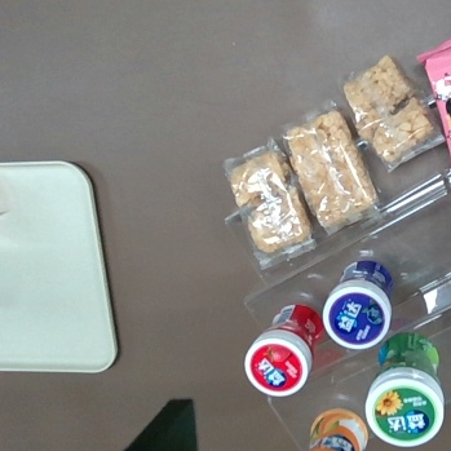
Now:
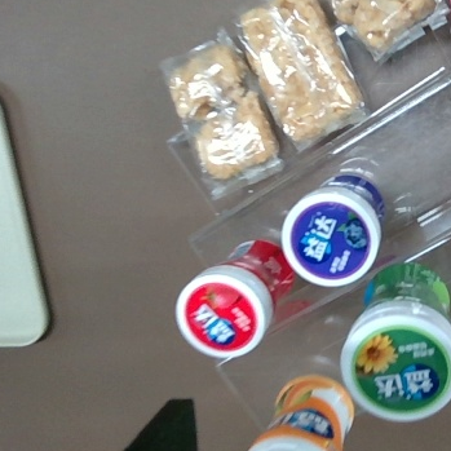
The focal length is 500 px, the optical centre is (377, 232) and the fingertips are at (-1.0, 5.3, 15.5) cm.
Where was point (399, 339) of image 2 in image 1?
[404, 394]
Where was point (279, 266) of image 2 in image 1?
[314, 326]
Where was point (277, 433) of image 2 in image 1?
out of view
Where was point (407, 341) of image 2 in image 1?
[409, 396]
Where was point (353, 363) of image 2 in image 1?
[374, 409]
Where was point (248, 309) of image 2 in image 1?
[296, 363]
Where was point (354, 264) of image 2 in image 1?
[373, 334]
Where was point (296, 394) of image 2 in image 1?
[328, 423]
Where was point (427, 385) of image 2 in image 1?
[421, 424]
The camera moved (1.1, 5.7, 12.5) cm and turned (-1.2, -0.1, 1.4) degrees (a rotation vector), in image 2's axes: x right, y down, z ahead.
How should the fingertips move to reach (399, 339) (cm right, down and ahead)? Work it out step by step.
Same point in image 1: (404, 394)
Lens distortion: small
With the camera's turn undone = (404, 394) rotated by (1.2, 0.1, -1.4) degrees = (408, 382)
Disparity in y = 382 - 339 = 43 px
Pixels from centre = 382 - 232 = 150 px
Depth = (focal length * move down - pixels from centre * move ahead) / disparity = (500 * 5.7 - 150 * 12.5) / 43 = (2850 - 1875) / 43 = 975 / 43 = 22.7 cm
Right of the camera = (x - centre x) * depth / focal length = (399 - 377) * 22.7 / 500 = 1.0 cm
Down from the camera = (y - centre y) * depth / focal length = (339 - 232) * 22.7 / 500 = 4.9 cm
Offset = (right, down, depth) - fingertips = (1.0, 4.9, 22.7) - (-1.0, 5.3, 15.5) = (2.0, -0.4, 7.2) cm
Between the fingers? no
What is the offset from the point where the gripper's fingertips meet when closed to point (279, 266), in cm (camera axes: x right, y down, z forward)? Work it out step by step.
Same point in image 1: (314, 326)
Lens distortion: small
With the camera's turn undone = (314, 326) rotated by (1.2, 0.1, -1.4) degrees = (317, 317)
Disparity in y = 317 - 266 = 51 px
Pixels from centre = 317 - 232 = 85 px
Depth = (focal length * move down - pixels from centre * move ahead) / disparity = (500 * 5.7 - 85 * 12.5) / 51 = (2850 - 1062.5) / 51 = 1787.5 / 51 = 35.0 cm
Right of the camera = (x - centre x) * depth / focal length = (279 - 377) * 35.0 / 500 = -6.9 cm
Down from the camera = (y - centre y) * depth / focal length = (266 - 232) * 35.0 / 500 = 2.4 cm
Offset = (right, down, depth) - fingertips = (-6.9, 2.4, 35.0) - (-1.0, 5.3, 15.5) = (-5.9, -2.9, 19.5) cm
Between the fingers? no
